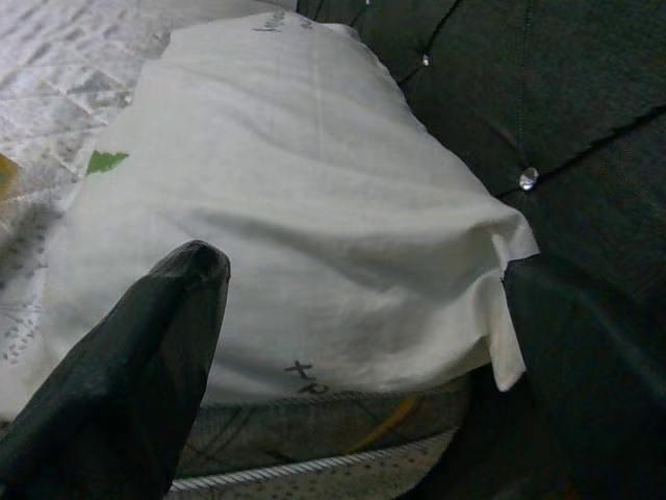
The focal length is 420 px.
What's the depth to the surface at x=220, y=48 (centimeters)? about 42.8 centimeters
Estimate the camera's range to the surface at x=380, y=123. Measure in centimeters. about 33.5 centimeters
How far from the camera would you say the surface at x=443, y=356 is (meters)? about 0.266 meters
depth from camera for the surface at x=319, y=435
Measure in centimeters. about 33.7 centimeters
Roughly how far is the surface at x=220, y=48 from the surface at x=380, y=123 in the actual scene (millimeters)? about 206 millimeters
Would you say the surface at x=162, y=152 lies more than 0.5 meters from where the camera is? no
